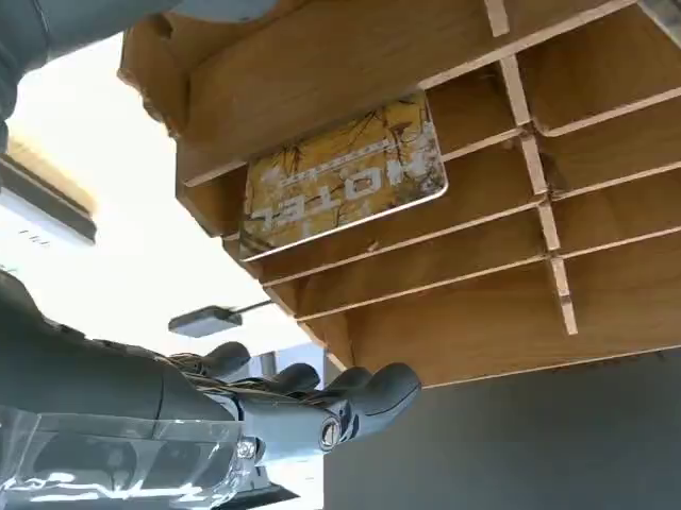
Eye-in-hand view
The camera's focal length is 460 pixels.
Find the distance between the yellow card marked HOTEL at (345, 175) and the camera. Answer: 0.116 m
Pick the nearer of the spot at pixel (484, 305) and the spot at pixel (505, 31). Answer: The spot at pixel (505, 31)
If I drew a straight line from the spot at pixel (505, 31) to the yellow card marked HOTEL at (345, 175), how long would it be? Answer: 0.051 m
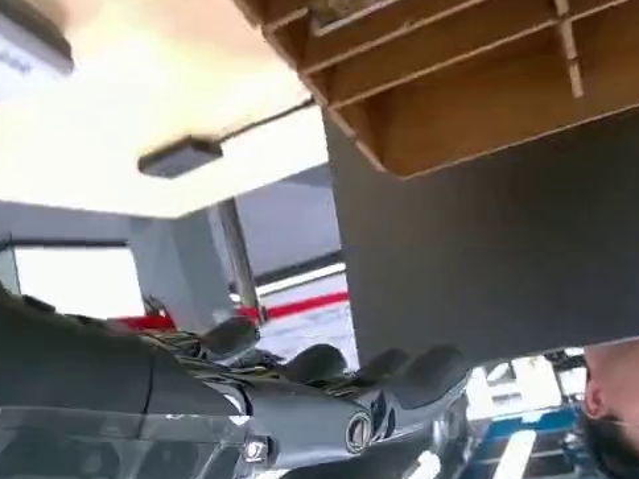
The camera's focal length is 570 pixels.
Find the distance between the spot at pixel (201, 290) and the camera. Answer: 1.662 m
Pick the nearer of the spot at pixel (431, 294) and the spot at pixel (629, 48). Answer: The spot at pixel (629, 48)
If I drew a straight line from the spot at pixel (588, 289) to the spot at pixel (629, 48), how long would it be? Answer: 0.140 m
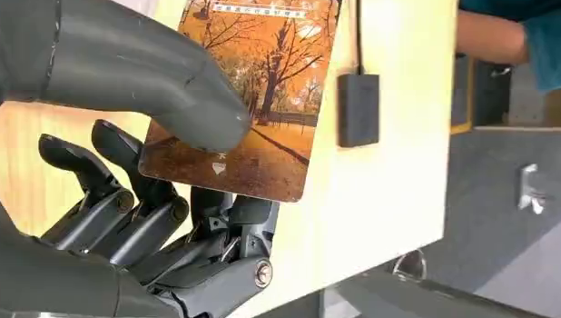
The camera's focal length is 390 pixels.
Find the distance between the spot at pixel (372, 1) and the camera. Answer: 0.407 m
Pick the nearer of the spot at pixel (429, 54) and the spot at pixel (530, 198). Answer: The spot at pixel (429, 54)
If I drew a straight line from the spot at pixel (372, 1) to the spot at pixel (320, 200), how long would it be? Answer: 0.204 m
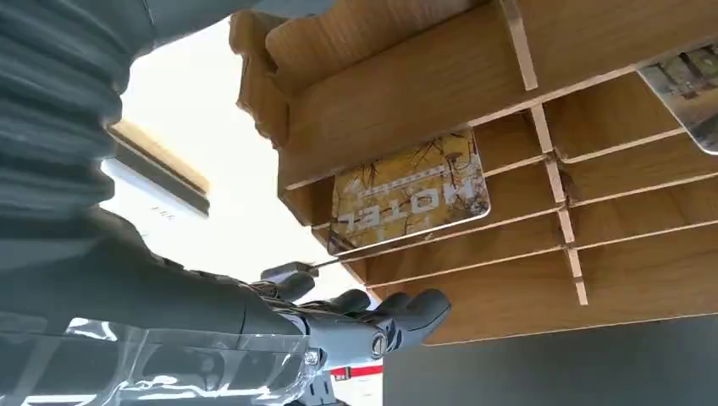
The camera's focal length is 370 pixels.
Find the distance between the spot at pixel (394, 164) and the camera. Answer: 0.133 m
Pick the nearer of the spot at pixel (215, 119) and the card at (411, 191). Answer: The card at (411, 191)
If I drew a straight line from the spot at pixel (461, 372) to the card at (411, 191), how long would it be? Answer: 0.228 m
